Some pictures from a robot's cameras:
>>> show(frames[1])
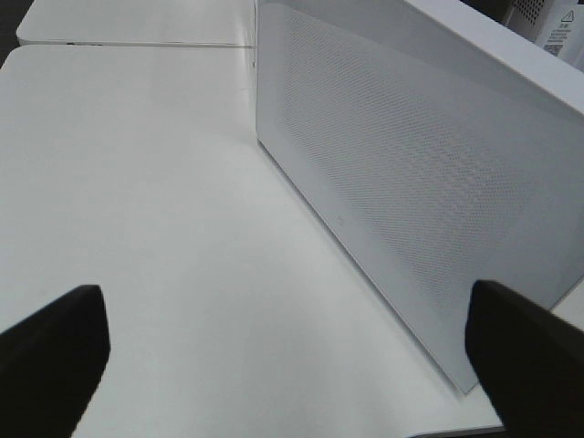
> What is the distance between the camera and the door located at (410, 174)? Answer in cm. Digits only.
32
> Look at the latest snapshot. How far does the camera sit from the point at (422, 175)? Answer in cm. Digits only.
31
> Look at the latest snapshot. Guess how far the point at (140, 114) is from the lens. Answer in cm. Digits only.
56
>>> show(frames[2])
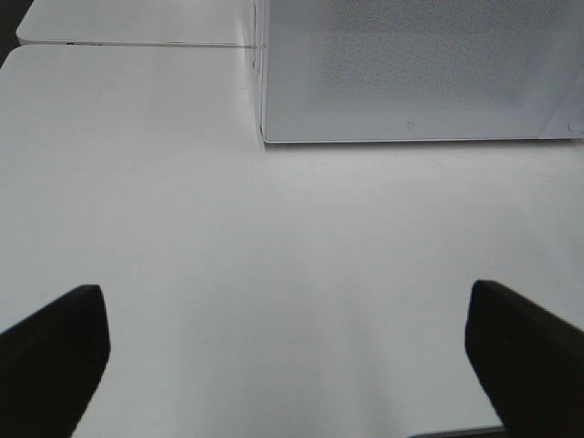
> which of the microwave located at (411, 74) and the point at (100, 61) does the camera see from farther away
point at (100, 61)
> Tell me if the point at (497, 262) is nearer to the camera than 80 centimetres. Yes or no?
Yes
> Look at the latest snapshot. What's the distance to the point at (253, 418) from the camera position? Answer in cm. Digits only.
33
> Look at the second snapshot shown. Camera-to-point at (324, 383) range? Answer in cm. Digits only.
35
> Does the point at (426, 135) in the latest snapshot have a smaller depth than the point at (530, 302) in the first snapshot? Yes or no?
No
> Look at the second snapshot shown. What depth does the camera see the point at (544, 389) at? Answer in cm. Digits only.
9
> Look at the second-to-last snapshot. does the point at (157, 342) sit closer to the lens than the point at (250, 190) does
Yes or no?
Yes
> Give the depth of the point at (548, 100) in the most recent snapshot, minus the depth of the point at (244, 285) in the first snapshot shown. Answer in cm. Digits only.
11
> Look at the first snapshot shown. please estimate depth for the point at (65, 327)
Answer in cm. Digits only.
10
